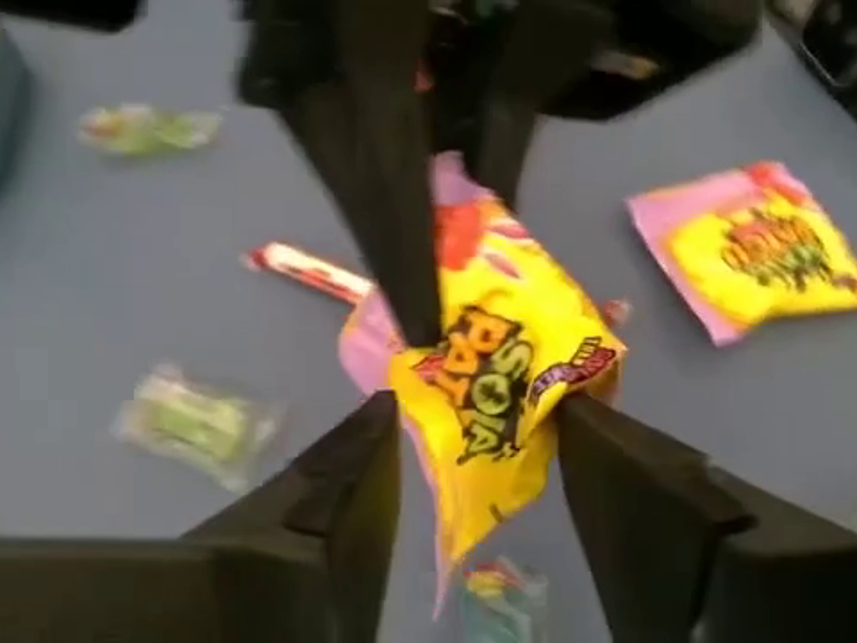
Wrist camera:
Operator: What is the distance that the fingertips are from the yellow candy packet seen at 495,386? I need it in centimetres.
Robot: 1.3 centimetres
